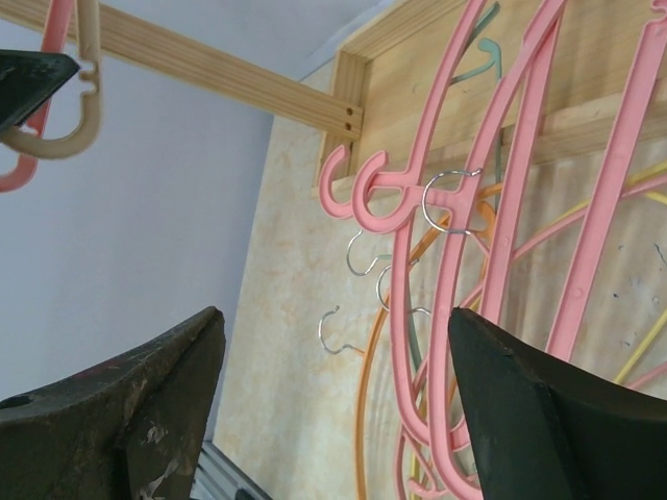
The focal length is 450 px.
Please estimate how far the surface at 204,106 lies from the surface at 507,393. 93.4cm
Taking depth into account, what's the distance between the surface at 315,295 and the surface at 583,344? 39.3cm
What is the distance between the camera and the surface at 583,344? 32.4cm
How far away does the surface at 378,218 sit from the point where this was shot? 40.7cm
So how far away from us is the surface at 204,106 in this picture? 92.2cm
the depth at the surface at 525,367? 9.2cm
